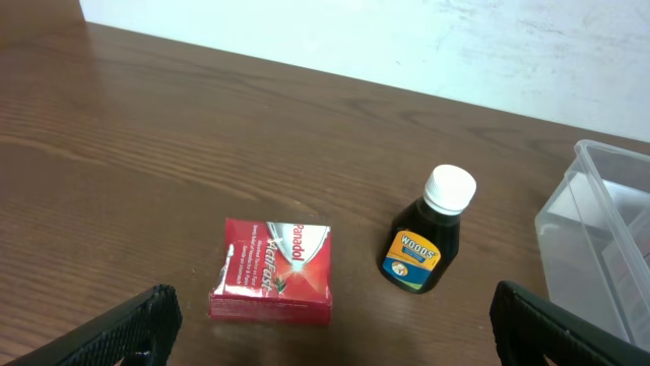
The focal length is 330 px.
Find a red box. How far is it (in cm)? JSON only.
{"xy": [274, 279], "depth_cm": 23.3}
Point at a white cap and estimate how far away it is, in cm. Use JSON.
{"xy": [450, 188], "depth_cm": 21.4}
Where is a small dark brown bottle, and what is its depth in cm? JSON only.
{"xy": [418, 254], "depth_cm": 24.7}
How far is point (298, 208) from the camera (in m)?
0.333
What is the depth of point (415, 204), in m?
0.244
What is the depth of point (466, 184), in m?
0.217
